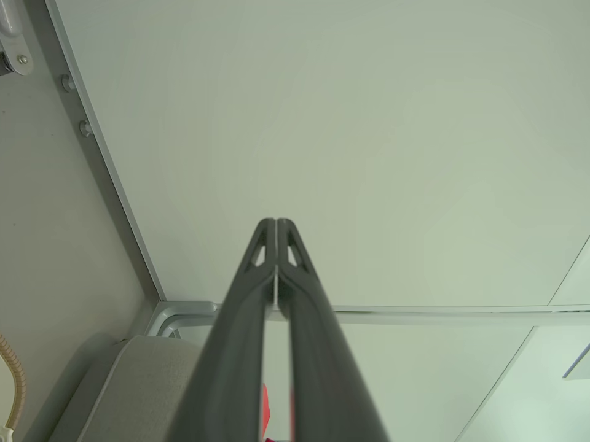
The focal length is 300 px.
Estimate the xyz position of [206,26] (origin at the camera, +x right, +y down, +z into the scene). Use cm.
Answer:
(-15.4, -34.4, 49.5)

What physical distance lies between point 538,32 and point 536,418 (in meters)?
1.344

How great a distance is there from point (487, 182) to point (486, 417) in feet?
3.383

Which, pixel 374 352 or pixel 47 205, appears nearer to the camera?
pixel 47 205

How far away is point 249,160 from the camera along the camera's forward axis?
0.637m

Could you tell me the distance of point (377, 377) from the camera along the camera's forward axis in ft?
3.484

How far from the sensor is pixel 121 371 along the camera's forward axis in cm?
61.8

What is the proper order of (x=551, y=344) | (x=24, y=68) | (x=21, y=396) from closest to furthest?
1. (x=21, y=396)
2. (x=24, y=68)
3. (x=551, y=344)

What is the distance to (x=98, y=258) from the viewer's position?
697mm

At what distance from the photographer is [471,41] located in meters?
0.496

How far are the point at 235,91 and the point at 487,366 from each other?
110.8 cm

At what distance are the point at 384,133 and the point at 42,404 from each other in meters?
0.854

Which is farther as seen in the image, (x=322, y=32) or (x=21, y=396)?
(x=322, y=32)

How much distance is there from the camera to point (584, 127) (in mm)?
561

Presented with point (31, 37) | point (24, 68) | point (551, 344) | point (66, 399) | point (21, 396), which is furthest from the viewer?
point (551, 344)

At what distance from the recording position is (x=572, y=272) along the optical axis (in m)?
0.761

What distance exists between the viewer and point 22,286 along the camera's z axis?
0.488 meters

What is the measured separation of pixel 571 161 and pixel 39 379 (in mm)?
1111

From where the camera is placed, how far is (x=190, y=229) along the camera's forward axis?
74.0 centimetres

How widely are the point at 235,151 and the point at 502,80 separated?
0.503 m

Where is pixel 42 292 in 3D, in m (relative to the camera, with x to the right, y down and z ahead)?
(-0.493, 0.142, 0.533)

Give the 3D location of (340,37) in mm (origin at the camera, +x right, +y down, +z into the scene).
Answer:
(79, -316, 505)

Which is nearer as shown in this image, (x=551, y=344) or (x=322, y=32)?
(x=322, y=32)
